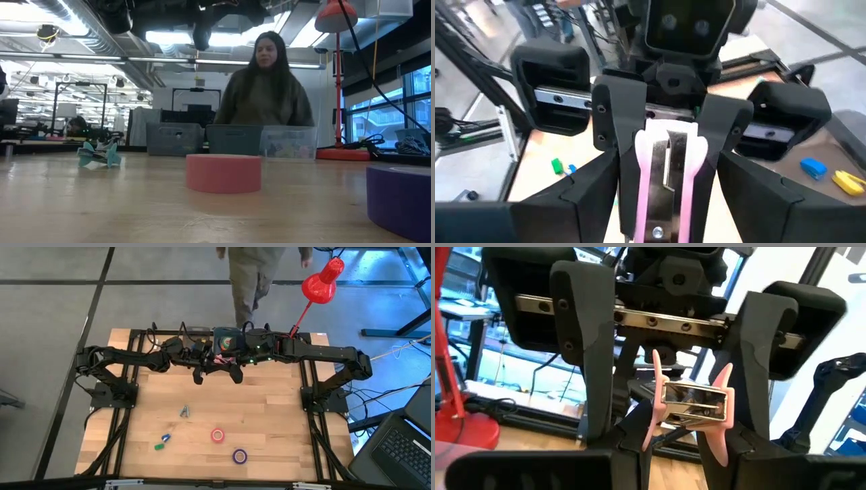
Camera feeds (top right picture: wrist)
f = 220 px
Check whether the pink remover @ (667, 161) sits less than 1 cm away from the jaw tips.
No.
